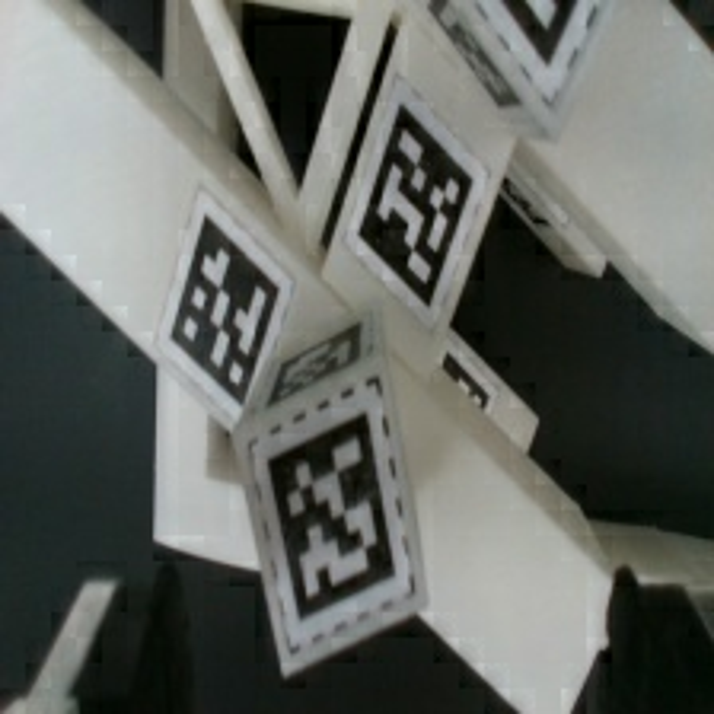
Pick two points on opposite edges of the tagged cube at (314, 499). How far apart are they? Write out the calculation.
Real span ≈ 2.9 cm
Edge pixels: (252, 512), (405, 480)
Apparent span = √((405 − 252)² + (512 − 480)²) = 156 px
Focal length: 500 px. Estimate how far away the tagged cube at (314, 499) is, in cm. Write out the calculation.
Depth = focal length × real span ÷ apparent span = 500 × 2.9 ÷ 156 = 9.3 cm
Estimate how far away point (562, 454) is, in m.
0.230
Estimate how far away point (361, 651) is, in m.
0.245
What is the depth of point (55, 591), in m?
0.242
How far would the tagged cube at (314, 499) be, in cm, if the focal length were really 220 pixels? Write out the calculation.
Depth = focal length × real span ÷ apparent span = 220 × 2.9 ÷ 156 = 4.1 cm
